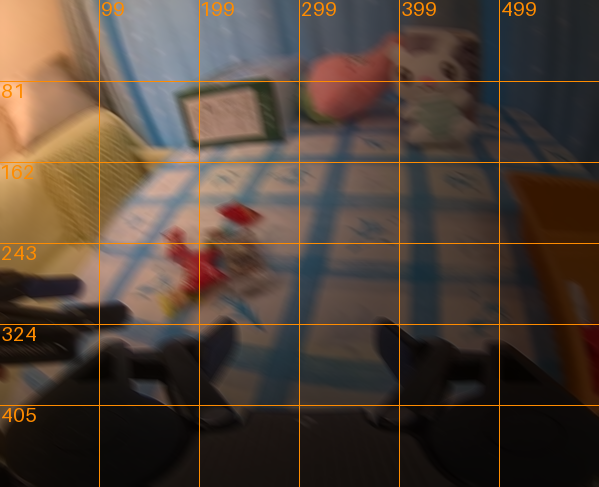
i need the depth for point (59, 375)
Around 256 mm
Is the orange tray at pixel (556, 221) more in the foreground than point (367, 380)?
No
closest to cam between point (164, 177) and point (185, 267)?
Point (185, 267)
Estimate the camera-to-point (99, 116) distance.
Around 1108 mm
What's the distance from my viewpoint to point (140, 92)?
Around 1141 mm
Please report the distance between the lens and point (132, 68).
Around 1048 mm
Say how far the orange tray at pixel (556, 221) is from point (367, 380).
Around 296 mm
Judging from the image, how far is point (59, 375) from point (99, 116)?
Around 1278 mm
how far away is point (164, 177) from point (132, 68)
Around 935 mm
